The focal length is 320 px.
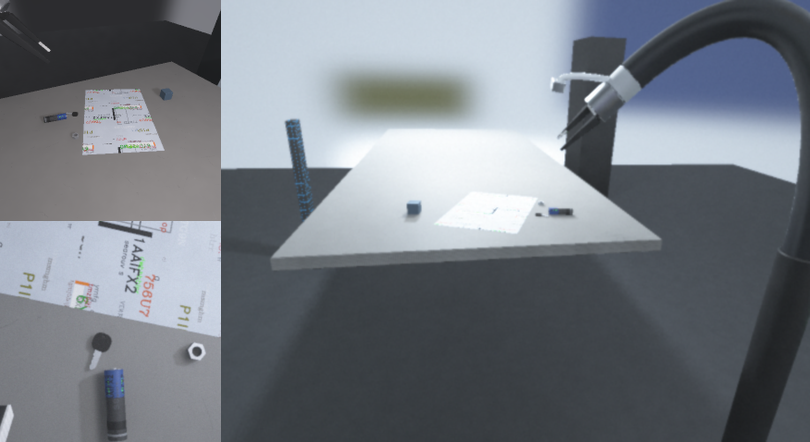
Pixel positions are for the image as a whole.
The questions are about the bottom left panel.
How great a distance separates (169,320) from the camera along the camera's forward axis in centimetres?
33.0

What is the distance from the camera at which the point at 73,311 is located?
0.320 meters

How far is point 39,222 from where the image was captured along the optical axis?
0.327 metres

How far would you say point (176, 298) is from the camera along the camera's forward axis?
0.333 metres

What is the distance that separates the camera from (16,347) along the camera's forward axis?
1.018 feet

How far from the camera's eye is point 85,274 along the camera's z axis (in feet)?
1.068

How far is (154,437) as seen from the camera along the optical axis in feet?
1.032

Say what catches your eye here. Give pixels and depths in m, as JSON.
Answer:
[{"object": "nut", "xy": [200, 351], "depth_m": 0.325}, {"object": "battery", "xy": [115, 405], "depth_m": 0.296}, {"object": "key", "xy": [100, 347], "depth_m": 0.315}]

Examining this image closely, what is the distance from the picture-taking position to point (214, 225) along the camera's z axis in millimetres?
347
